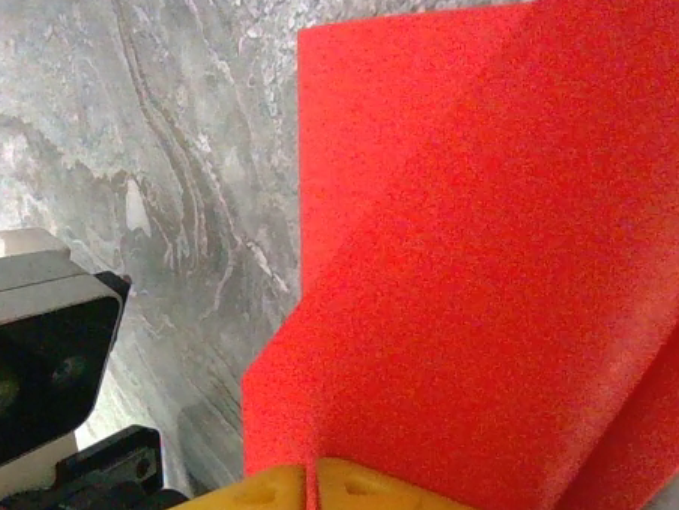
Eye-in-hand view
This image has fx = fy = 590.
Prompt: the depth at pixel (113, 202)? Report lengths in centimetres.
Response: 20.1

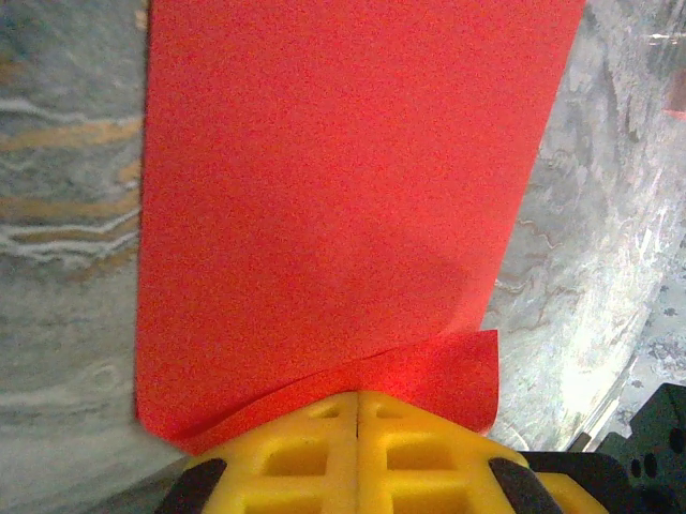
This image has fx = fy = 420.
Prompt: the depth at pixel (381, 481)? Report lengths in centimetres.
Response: 5.8

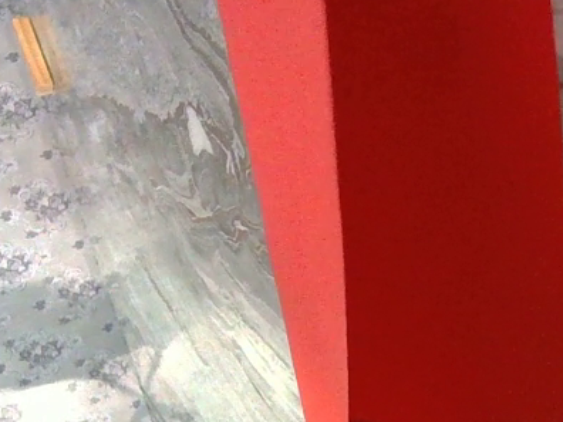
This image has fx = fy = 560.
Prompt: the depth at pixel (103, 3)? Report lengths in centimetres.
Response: 26.6

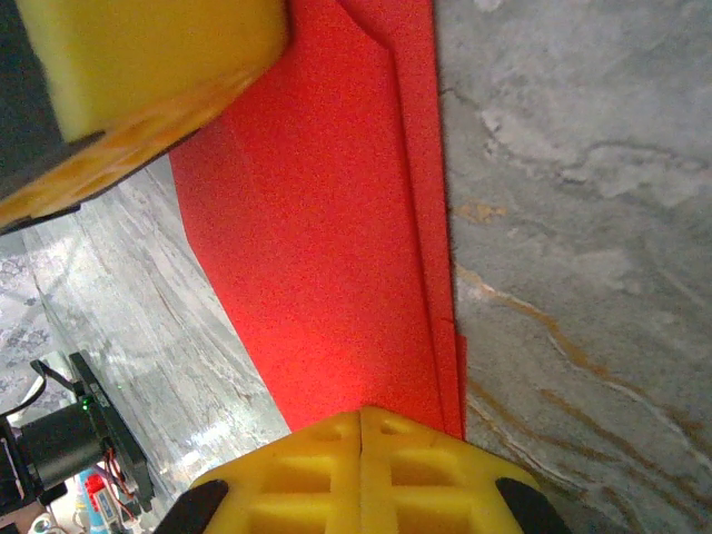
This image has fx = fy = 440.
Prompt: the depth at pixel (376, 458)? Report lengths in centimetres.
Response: 7.0

